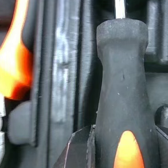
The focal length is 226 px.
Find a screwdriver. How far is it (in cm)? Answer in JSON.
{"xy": [121, 64], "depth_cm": 8.4}
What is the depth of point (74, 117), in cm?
10.1
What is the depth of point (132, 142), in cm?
7.5
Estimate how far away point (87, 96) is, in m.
0.104
